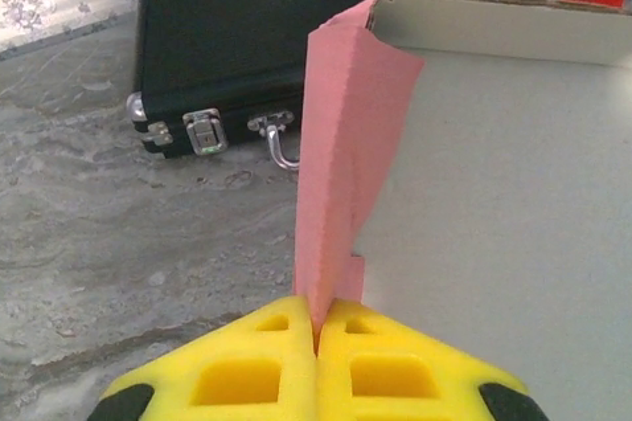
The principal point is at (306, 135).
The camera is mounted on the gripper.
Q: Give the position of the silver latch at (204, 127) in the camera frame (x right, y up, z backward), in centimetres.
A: (-7.5, 0.6, -38.2)
